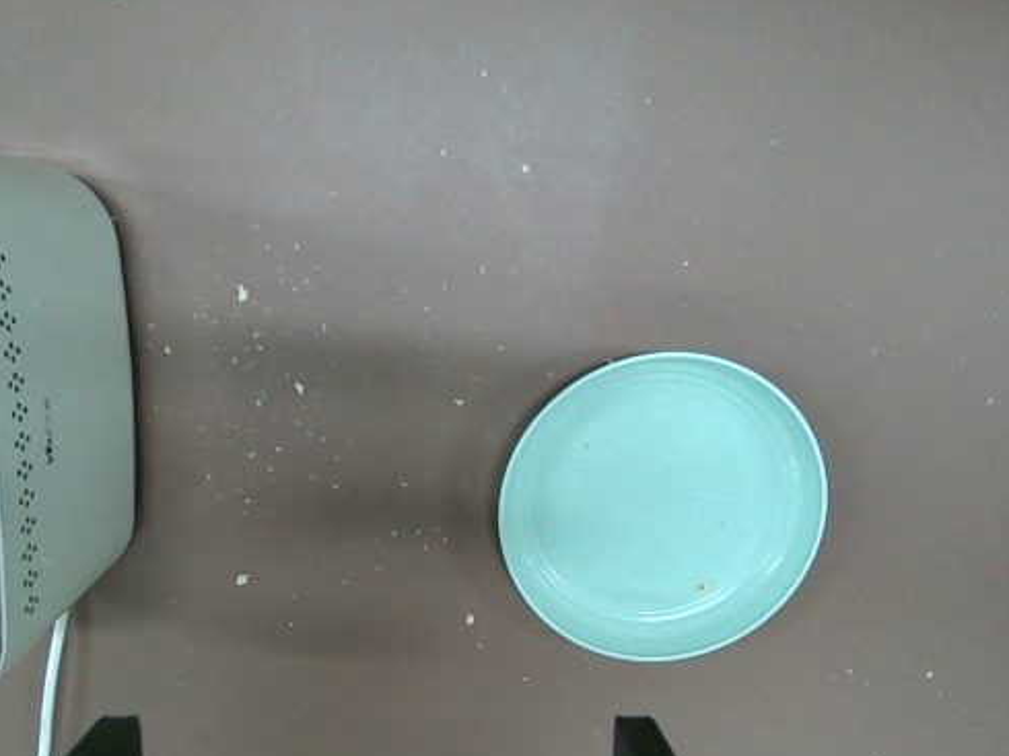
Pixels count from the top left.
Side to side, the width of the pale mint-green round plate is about 0.201 m.
